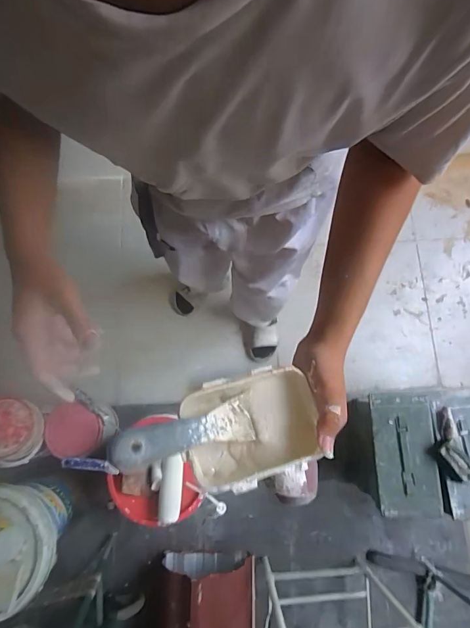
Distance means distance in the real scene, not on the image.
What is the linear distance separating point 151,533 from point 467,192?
5.749ft

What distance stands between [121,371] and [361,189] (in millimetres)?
1167

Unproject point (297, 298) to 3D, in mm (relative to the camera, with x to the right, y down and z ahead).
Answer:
(233, -58, 1446)

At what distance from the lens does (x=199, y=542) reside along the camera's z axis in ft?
4.252

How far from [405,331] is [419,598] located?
2.887 ft

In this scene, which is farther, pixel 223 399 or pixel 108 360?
pixel 108 360

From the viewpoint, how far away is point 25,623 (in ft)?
4.243

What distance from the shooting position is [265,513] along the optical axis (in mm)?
1310

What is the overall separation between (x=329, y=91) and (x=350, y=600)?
147.7 centimetres

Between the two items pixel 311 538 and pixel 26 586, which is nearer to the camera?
pixel 26 586

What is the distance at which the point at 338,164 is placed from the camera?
0.558 m

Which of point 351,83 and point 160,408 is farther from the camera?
point 160,408

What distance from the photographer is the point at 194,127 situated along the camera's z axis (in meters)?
0.294

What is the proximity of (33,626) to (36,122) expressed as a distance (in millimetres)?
1627

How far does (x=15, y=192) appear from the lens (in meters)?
0.397

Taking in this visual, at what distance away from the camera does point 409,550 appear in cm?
129.0

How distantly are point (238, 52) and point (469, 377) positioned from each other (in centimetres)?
152.0

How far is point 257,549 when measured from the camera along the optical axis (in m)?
1.276

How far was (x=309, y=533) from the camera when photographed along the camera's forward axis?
1.318 m

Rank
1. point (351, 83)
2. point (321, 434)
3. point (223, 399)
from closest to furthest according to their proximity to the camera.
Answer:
point (351, 83), point (321, 434), point (223, 399)

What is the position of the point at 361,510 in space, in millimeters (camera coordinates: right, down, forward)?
(437, 681, 1334)

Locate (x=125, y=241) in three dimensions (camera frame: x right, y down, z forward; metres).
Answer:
(-0.422, -0.281, 1.486)

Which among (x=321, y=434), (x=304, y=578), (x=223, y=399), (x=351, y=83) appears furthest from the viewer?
(x=304, y=578)
